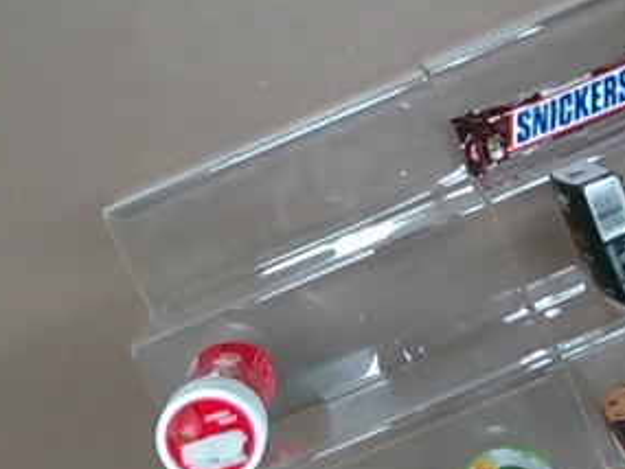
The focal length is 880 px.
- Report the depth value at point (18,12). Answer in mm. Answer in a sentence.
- It's about 580 millimetres away.
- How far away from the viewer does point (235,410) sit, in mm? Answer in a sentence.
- Point (235,410) sits about 398 millimetres away.
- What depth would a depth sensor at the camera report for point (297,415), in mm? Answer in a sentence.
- I'd estimate 608 millimetres.
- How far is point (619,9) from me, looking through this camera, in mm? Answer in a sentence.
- The camera is 556 millimetres from point (619,9).
